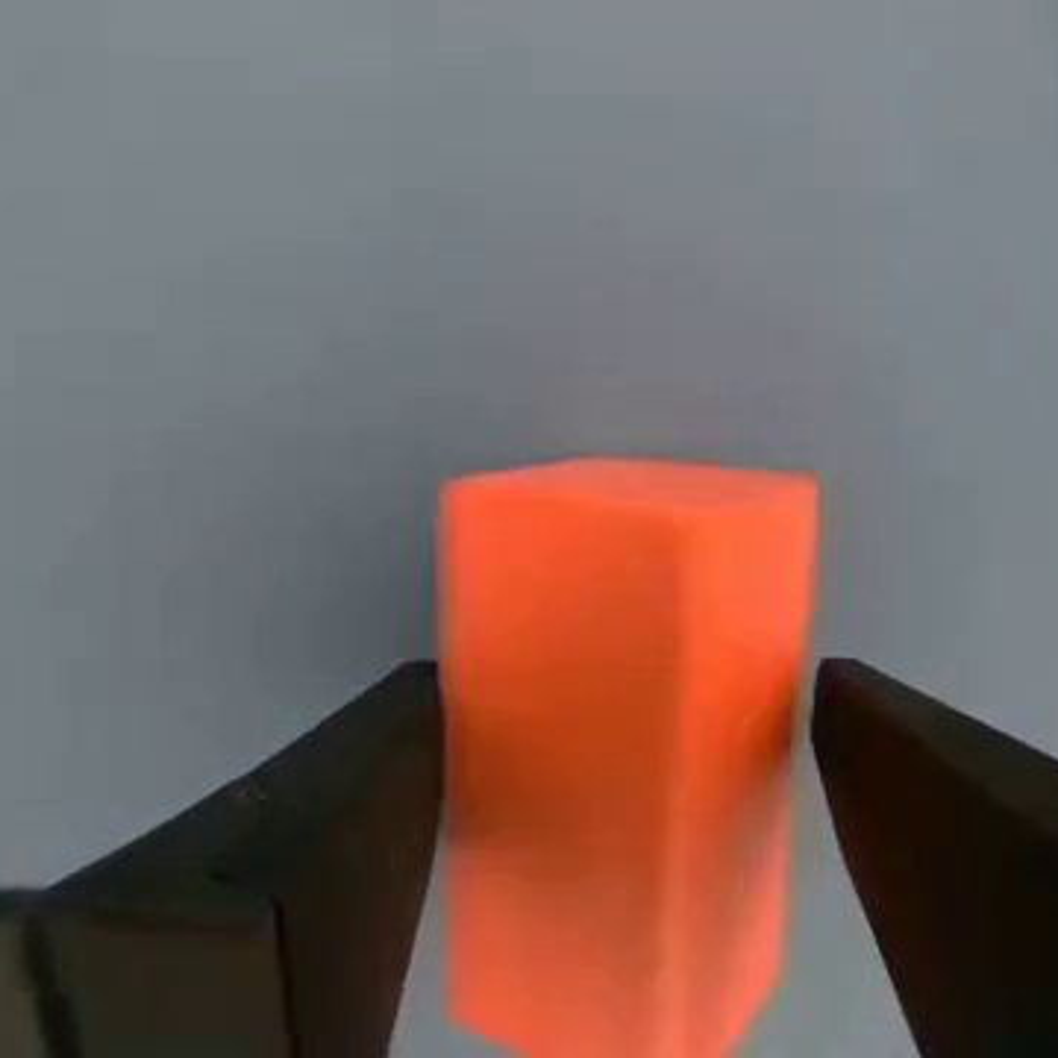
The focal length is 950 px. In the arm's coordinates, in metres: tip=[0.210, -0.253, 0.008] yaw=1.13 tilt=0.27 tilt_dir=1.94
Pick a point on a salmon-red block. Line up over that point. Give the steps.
Salmon-red block: pixel (627, 736)
Where the gripper would land: (628, 694)
Error right in the image ≈ -0.006 m
Error up in the image ≈ 0.004 m
Image right, in the arm's axes = (cos(yaw), sin(yaw)) = (cos(1.13), sin(1.13)) = (0.427, 0.904)
Image up, in the arm's axes = (-sin(yaw), cos(yaw)) = (-0.904, 0.427)
Move = error right × image right + error up × image up = -0.006 × (0.427, 0.904) + 0.004 × (-0.904, 0.427) = (-0.006, -0.004) m
Goal = tip + move = (0.210, -0.253) + (-0.006, -0.004) = (0.204, -0.257) m
Length of the move = √((-0.006)² + (-0.004)²) = 0.007 m
Lined up already (within 0.02 m)? 0.007 < 0.02, so yes
